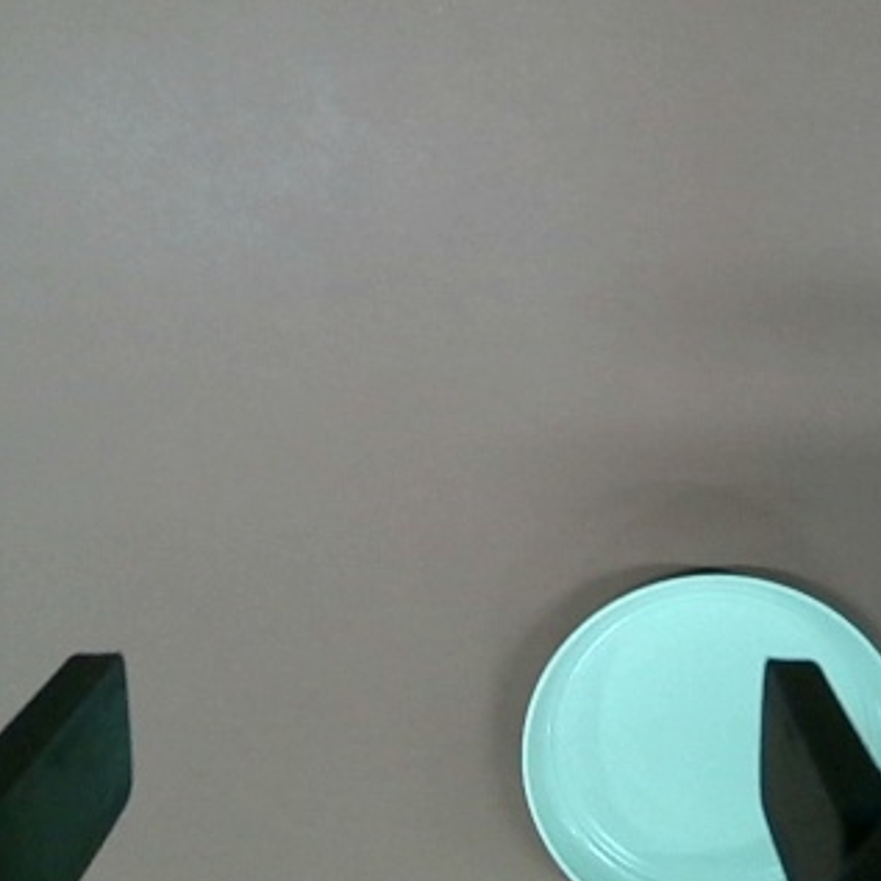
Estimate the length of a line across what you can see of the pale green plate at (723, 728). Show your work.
Real span ≈ 18.7 cm
Opposite edges: (571, 880), (837, 615)
Apparent span = √((837 - 571)² + (880 - 615)²) = 375 px
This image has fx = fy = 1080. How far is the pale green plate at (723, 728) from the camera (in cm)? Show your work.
Depth = focal length × real span / apparent span = 1080 × 18.7 / 375 = 53.9 cm
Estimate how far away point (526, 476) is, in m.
0.540
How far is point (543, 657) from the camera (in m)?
0.551
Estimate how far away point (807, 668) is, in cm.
13.7
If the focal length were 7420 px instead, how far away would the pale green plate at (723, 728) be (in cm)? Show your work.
Depth = focal length × real span / apparent span = 7420 × 18.7 / 375 = 370.0 cm
